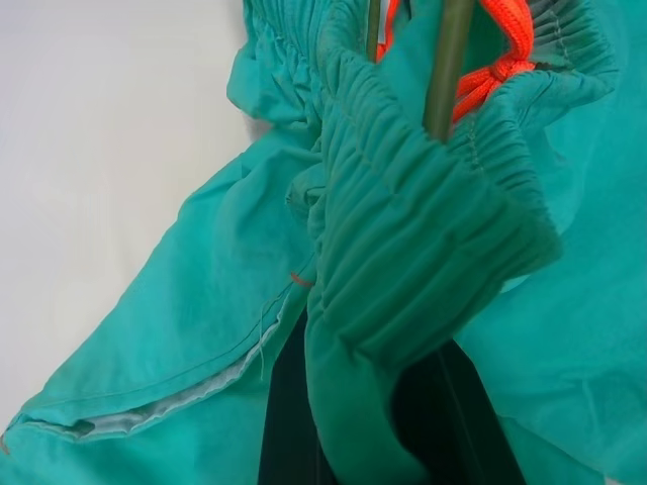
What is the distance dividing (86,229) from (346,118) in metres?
0.189

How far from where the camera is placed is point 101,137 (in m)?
0.218

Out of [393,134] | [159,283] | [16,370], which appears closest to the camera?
[393,134]

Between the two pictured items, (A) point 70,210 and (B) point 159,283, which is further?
(A) point 70,210

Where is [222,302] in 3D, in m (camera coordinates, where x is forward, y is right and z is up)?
(0.118, -0.030, -0.017)

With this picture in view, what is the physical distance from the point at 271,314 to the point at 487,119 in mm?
72

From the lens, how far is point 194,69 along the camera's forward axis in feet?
0.672

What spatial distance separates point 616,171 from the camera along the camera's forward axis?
115mm

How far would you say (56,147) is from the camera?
23.1cm

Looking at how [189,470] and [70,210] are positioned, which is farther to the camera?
[70,210]

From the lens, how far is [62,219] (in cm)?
21.3

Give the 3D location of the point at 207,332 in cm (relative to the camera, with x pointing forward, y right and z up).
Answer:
(11.6, -3.5, -2.6)

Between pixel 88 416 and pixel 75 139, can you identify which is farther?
pixel 75 139

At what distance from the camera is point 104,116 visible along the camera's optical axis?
0.727ft

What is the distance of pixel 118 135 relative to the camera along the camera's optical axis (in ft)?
0.699

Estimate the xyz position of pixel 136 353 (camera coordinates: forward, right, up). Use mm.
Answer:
(121, -58, -33)

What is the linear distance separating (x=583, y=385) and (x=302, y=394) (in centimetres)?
9.7

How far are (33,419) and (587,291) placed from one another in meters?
0.180

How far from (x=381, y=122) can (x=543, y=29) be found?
0.199ft

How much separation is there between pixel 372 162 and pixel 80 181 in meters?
0.211

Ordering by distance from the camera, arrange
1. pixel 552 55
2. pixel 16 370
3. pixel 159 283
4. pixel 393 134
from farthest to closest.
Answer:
pixel 16 370, pixel 159 283, pixel 552 55, pixel 393 134

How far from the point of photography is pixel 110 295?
0.187 meters

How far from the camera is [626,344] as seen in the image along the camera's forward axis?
114 mm
